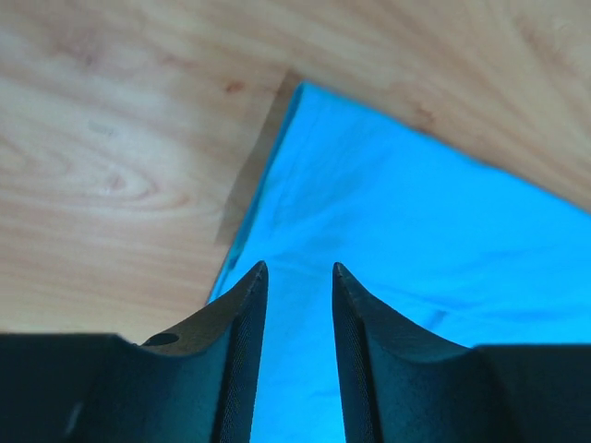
A string stretched from pixel (x=166, y=273) to pixel (x=391, y=172) would measure one hundred forty-eight millimetres.
As the crow flies, pixel (x=515, y=32) to pixel (x=334, y=67) is one hundred eleven millimetres.
The z-distance from the camera to pixel (x=391, y=172) is two hundred nineteen millimetres.
